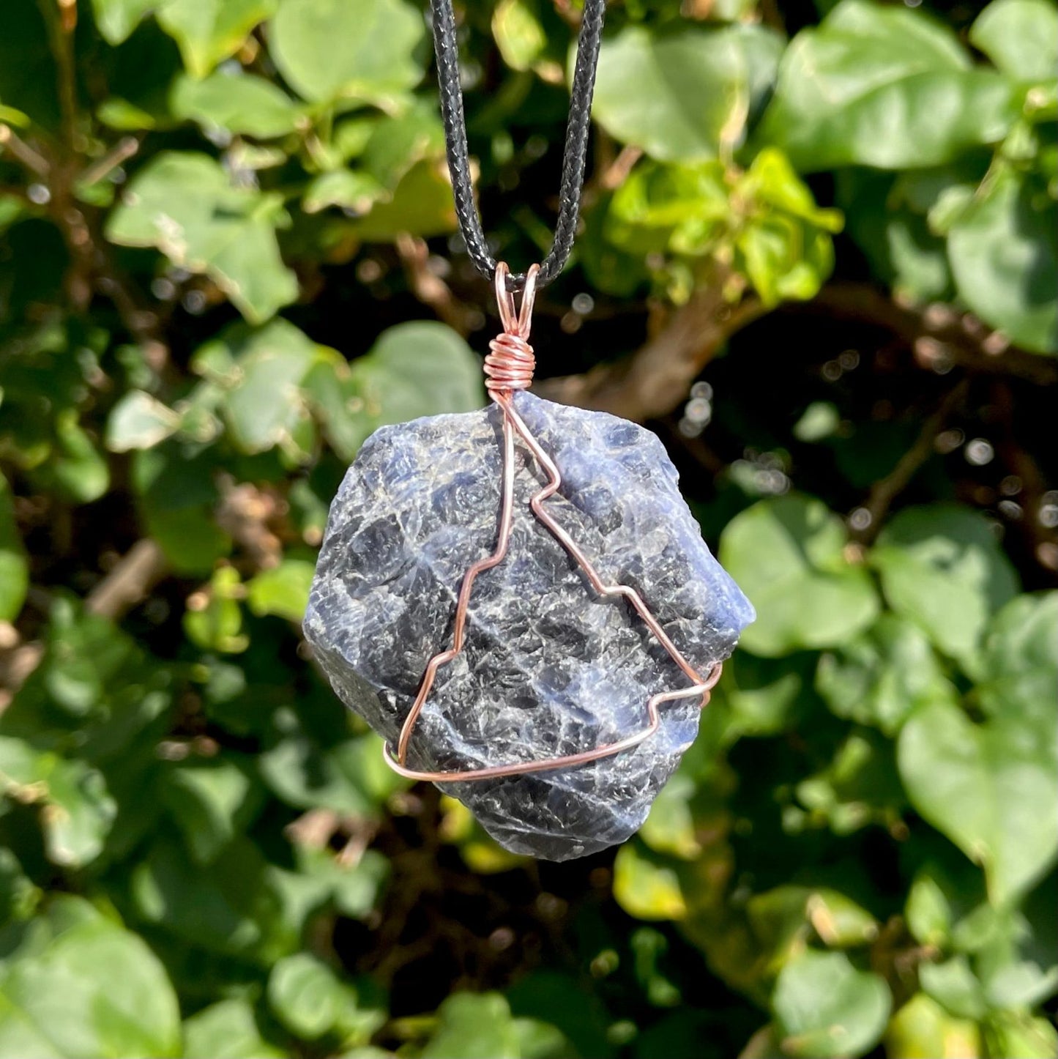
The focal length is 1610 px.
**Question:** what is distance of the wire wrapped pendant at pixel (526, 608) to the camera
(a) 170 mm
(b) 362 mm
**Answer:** (a) 170 mm

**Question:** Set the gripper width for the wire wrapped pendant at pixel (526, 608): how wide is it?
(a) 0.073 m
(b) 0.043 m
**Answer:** (b) 0.043 m

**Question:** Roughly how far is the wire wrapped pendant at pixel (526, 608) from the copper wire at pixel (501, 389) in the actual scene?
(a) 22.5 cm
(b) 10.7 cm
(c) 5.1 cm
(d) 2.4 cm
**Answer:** (d) 2.4 cm

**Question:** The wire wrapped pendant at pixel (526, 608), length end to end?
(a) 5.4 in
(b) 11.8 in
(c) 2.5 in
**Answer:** (c) 2.5 in

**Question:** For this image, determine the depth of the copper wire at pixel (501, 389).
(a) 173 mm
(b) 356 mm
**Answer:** (a) 173 mm

